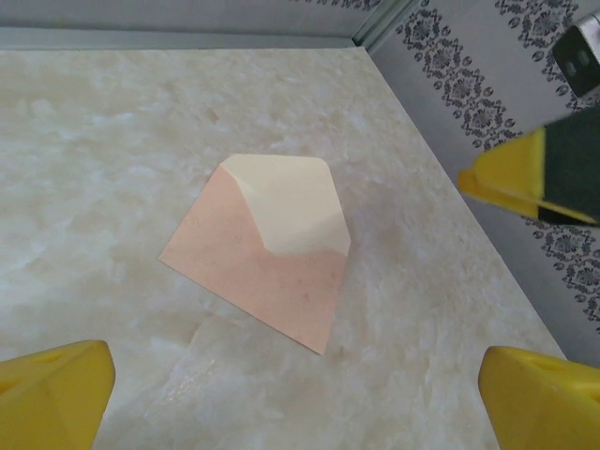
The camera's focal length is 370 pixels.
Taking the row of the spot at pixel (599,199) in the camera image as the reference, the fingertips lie below it.
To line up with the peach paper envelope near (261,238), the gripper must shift left.
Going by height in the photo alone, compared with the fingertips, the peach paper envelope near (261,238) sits higher.
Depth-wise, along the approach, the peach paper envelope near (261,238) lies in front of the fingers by 230 millimetres.
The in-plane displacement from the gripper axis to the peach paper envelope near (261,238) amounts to 32 millimetres to the left and 85 millimetres down.
